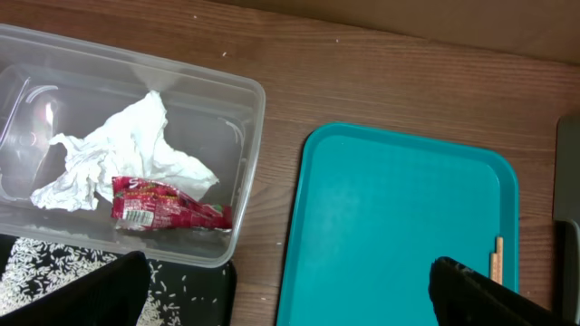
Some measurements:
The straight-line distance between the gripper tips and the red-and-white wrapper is 11.0 in.
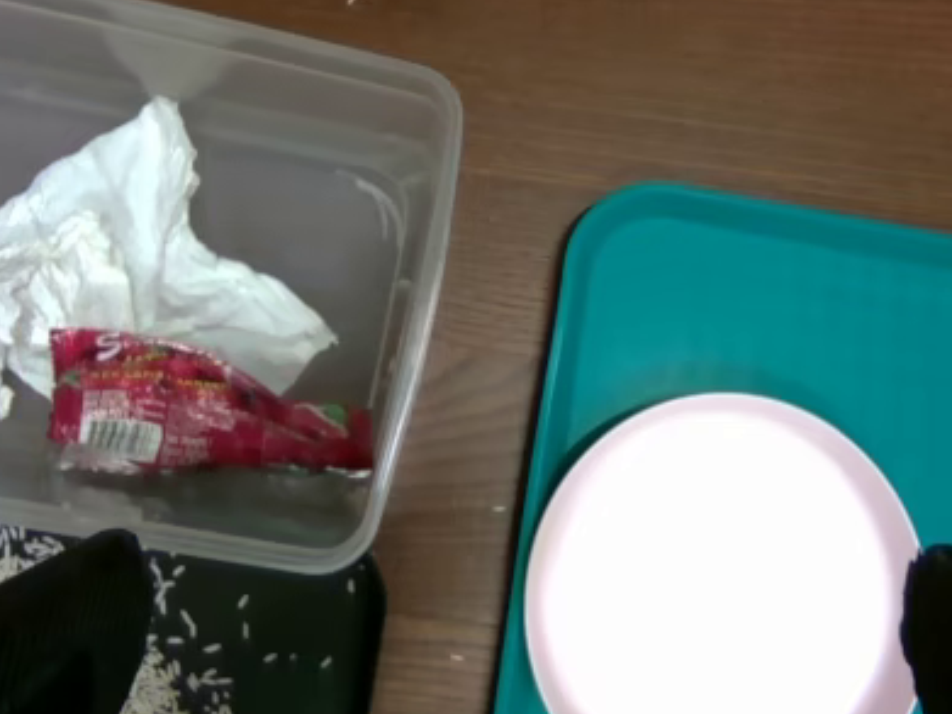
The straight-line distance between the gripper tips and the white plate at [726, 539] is 12.0 in.
